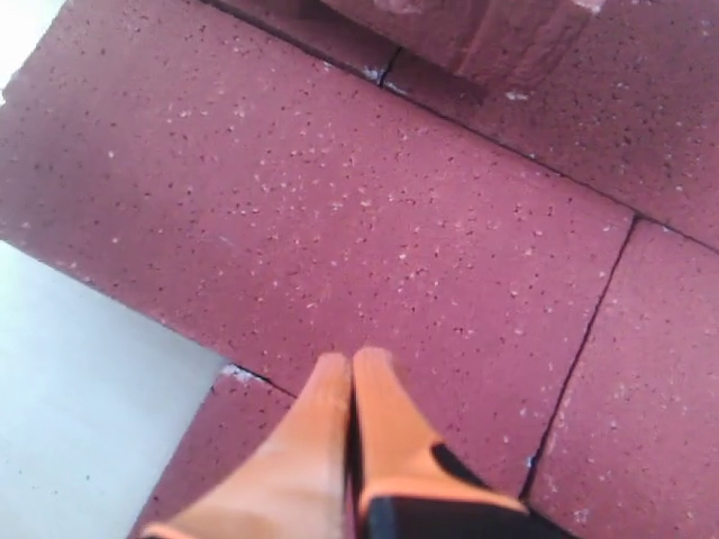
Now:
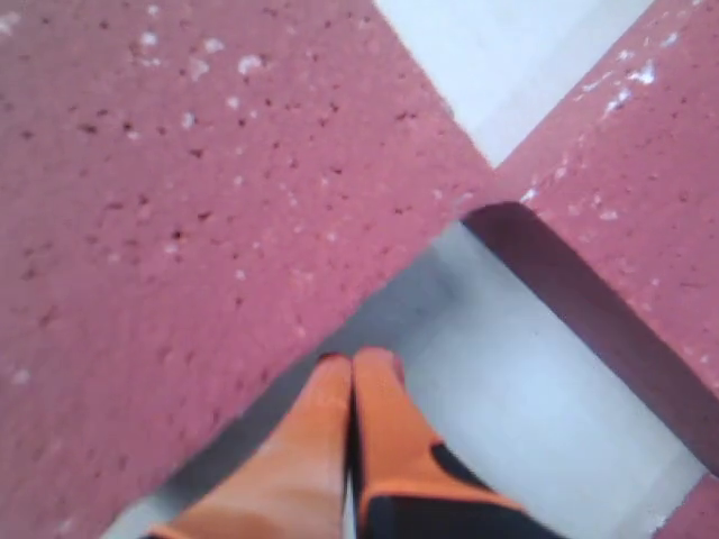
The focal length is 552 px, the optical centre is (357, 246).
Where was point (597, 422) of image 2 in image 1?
[144, 343]
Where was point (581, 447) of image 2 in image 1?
[134, 365]
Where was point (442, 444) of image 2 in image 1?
on the gripper
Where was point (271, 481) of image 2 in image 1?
on the gripper
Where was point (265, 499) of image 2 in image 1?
on the gripper
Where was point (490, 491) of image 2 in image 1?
on the gripper
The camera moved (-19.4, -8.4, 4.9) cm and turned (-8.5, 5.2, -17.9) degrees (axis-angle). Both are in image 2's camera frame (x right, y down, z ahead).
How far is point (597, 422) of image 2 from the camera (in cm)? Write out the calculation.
Match in image 1: (144, 343)
Lens distortion: small
Without the rotation = (144, 343) rotated by (8.5, -5.2, 17.9) degrees = (79, 183)
Shift in x = 79 - 597 = -518 px
Pixels from centre = 79 - 357 = -278 px
Depth = (focal length · move right - pixels from centre · move ahead) / shift = (552 · (-19.4) - (-278) · 4.9) / (-518) = (-10708.8 - (-1362.2)) / (-518) = -9346.6 / (-518) = 18.0 cm
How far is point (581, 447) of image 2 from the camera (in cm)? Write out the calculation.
Match in image 1: (134, 365)
Lens distortion: small
Without the rotation = (134, 365) rotated by (8.5, -5.2, 17.9) degrees = (63, 202)
Shift in x = 63 - 581 = -518 px
Pixels from centre = 63 - 357 = -294 px
Depth = (focal length · move right - pixels from centre · move ahead) / shift = (552 · (-19.4) - (-294) · 4.9) / (-518) = (-10708.8 - (-1440.6)) / (-518) = -9268.2 / (-518) = 17.9 cm
